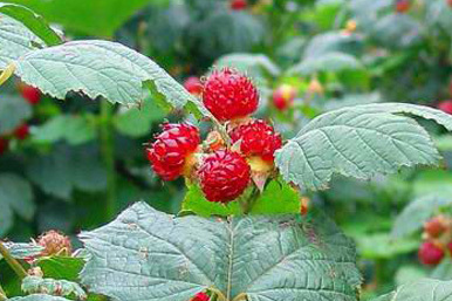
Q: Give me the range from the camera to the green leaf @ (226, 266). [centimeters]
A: 37.4 cm
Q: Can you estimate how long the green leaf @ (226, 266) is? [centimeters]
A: 6.4 cm
